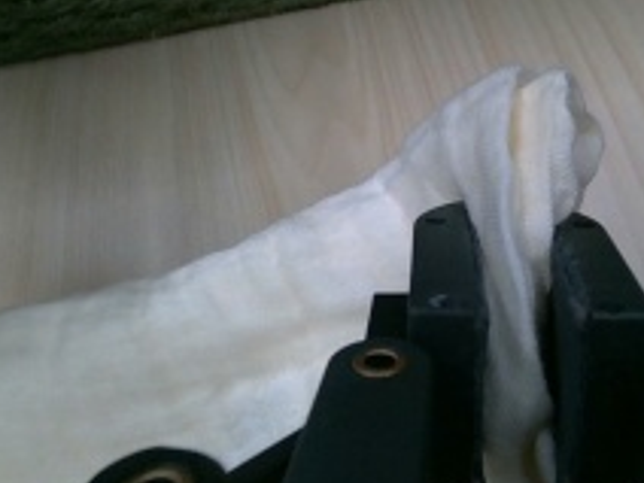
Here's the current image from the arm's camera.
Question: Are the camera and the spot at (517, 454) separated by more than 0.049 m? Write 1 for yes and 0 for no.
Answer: 1

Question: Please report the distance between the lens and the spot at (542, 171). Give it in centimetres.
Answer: I'd say 9.2 cm.

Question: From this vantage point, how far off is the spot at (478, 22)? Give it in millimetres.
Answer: Estimated at 275 mm.

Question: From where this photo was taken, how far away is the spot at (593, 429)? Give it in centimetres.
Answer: The spot at (593, 429) sits about 7.0 cm away.

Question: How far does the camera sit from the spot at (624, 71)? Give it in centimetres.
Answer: Roughly 25.0 cm.

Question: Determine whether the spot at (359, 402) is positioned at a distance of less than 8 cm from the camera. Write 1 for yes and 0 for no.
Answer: 1

